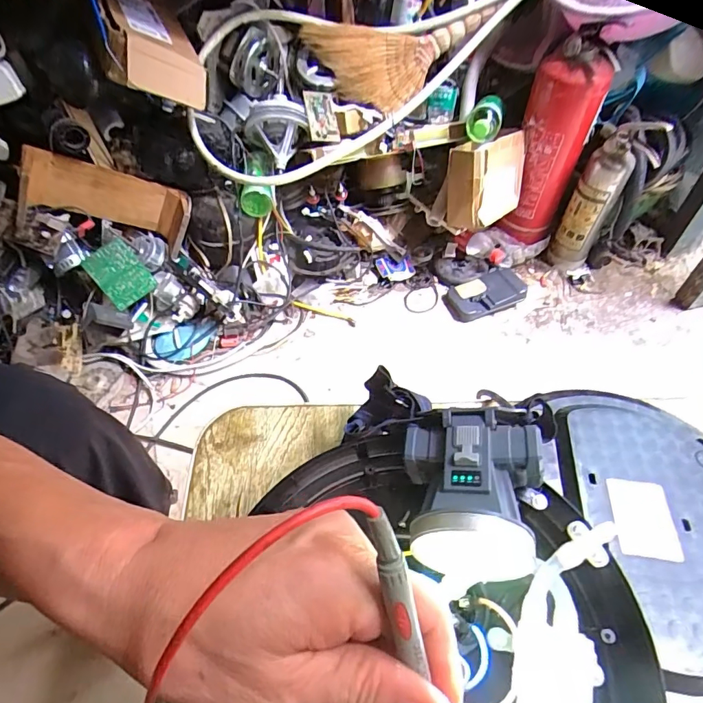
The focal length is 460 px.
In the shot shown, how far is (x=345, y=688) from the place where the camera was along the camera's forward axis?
0.517 ft

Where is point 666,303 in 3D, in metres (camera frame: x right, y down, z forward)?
(0.759, -0.116, 1.120)

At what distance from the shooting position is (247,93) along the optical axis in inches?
40.46

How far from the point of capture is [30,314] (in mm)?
948

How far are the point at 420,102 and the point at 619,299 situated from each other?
656 mm

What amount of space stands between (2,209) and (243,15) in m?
0.61

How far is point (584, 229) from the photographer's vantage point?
3.565 ft

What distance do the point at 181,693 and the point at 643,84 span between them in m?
1.32

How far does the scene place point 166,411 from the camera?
0.92 meters

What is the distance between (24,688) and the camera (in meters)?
0.62

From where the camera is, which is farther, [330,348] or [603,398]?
[330,348]

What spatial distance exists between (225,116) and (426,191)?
0.48 m

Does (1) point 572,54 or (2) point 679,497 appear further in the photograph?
(1) point 572,54

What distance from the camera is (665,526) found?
0.961 feet

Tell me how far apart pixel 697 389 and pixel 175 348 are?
3.694ft

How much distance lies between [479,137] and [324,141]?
0.32m

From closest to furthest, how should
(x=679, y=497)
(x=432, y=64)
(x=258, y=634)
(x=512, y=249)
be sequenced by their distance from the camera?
(x=258, y=634) → (x=679, y=497) → (x=432, y=64) → (x=512, y=249)

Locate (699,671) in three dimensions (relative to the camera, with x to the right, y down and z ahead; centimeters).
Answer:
(18.5, 17.0, 24.4)

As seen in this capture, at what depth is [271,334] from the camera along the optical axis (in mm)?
1035

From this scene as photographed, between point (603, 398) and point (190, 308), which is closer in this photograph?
point (603, 398)

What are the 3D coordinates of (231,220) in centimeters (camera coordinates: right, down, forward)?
(-26.3, -28.6, 100.8)

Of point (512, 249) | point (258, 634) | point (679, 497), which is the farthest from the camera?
point (512, 249)

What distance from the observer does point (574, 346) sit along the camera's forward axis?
1.04 meters
